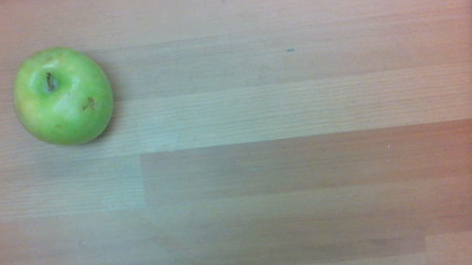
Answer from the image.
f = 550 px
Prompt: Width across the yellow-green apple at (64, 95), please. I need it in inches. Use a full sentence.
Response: In reality, the yellow-green apple at (64, 95) is 2.6 in wide.

